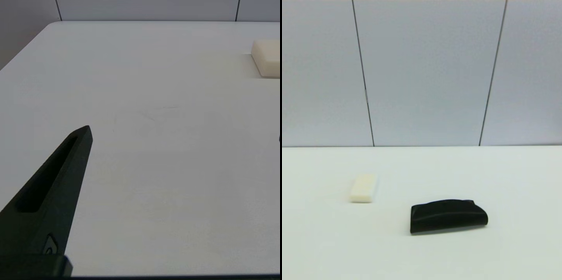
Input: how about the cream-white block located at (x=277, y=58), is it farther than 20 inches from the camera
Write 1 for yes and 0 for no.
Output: 0
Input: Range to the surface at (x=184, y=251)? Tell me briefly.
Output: Roughly 7.4 inches.
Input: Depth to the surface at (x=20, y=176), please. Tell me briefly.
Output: Depth: 10.3 inches.
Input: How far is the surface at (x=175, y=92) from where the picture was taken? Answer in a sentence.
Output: The surface at (x=175, y=92) sits about 13.9 inches away.
